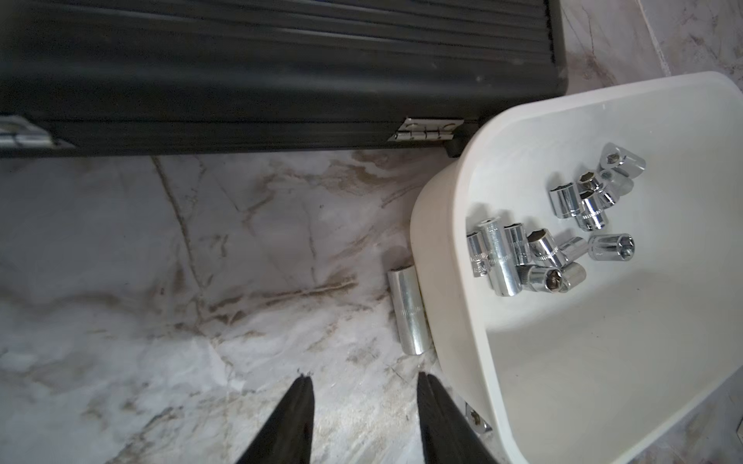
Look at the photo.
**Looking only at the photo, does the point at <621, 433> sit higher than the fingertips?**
No.

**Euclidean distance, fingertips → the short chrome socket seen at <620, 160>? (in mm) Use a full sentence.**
Distance from the claw tips to the short chrome socket seen at <620, 160> is estimated at 251 mm.

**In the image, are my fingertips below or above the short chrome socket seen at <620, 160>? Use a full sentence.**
The fingertips appear below the short chrome socket seen at <620, 160> in the image.

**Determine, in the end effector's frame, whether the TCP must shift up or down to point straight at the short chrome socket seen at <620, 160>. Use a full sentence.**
In the end effector's frame, the vertical direction toward the short chrome socket seen at <620, 160> is up.

